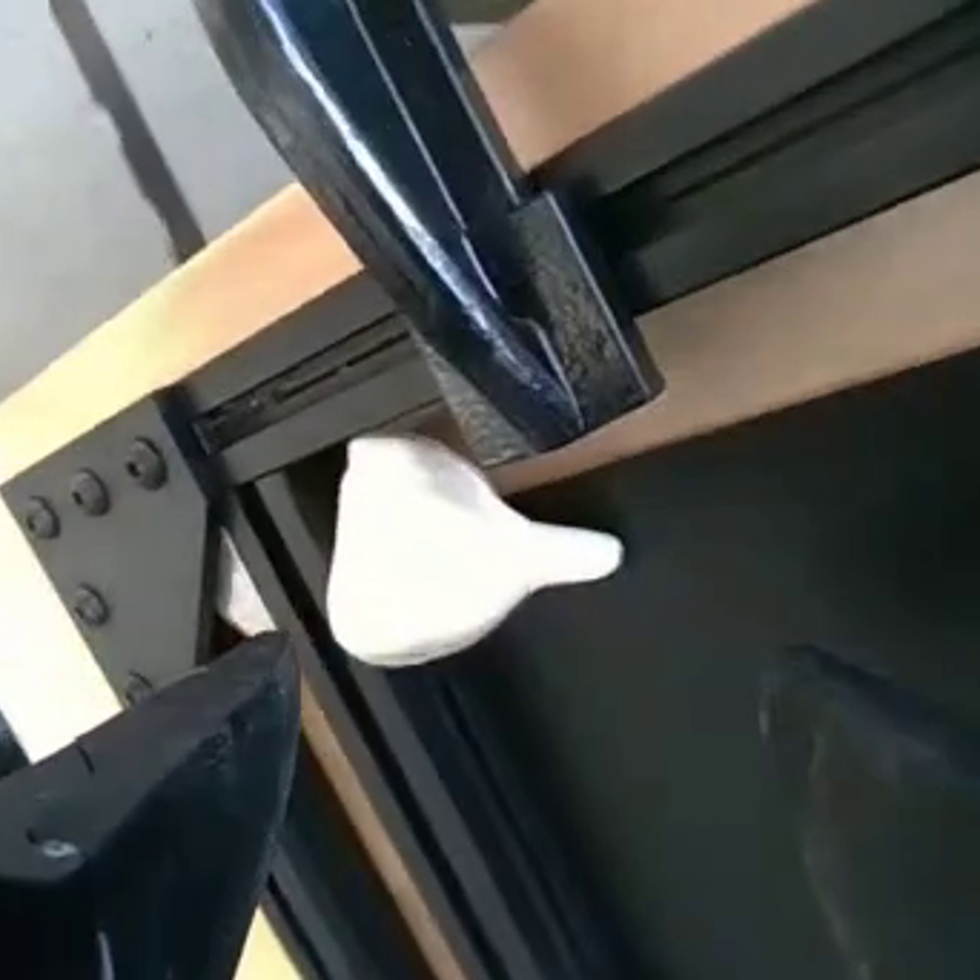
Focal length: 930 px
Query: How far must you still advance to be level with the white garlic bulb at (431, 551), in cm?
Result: 2.7 centimetres
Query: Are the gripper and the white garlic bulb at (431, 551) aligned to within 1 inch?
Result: yes
